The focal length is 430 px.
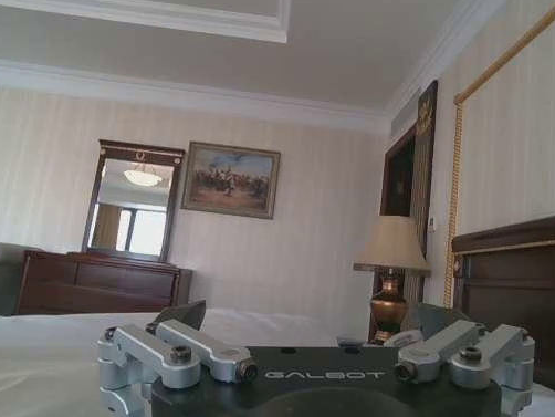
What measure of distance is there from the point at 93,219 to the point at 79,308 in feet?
2.599

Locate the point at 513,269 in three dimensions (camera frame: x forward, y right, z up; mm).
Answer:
(1496, 832, -215)

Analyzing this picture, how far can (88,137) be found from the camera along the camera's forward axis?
3.724 m

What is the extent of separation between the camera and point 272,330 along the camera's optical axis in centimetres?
117.6

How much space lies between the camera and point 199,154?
3.731 meters

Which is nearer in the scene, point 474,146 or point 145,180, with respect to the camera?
point 474,146

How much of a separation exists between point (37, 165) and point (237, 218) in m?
1.739

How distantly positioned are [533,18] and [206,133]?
8.713 feet

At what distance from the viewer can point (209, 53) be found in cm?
318.4

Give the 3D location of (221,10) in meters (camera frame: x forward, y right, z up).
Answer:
(2.841, -0.364, 1.297)

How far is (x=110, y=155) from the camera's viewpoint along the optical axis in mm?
3670

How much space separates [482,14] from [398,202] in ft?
5.490

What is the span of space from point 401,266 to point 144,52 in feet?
8.031

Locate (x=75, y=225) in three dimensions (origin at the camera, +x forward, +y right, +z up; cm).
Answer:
(361.1, -166.4, -13.8)

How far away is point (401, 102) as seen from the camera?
11.219ft

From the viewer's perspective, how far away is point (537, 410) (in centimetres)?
100.3

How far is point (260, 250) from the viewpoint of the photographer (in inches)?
142.79

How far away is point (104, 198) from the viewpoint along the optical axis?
362.2 cm

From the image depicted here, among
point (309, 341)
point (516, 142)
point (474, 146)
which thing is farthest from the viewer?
point (474, 146)

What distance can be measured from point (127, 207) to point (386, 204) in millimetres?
2136

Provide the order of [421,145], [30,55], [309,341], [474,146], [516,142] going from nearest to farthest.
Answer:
1. [309,341]
2. [516,142]
3. [474,146]
4. [421,145]
5. [30,55]

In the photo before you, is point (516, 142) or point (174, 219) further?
point (174, 219)

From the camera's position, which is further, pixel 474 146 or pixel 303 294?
pixel 303 294
